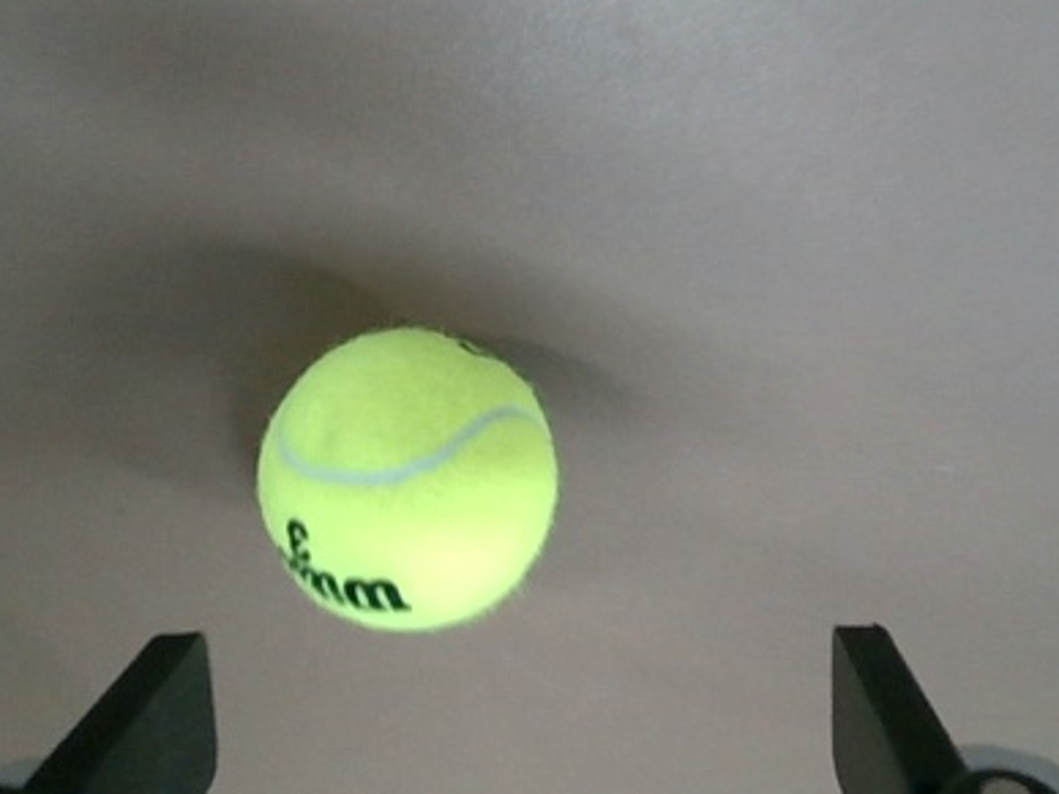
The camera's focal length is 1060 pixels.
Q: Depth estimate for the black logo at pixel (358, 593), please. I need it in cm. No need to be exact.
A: About 22 cm.
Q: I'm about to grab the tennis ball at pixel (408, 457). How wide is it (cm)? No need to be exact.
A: About 7 cm.
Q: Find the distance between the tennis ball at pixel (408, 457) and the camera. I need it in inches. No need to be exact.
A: About 9 in.
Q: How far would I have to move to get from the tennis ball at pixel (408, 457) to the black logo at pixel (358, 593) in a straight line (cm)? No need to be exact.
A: About 3 cm.
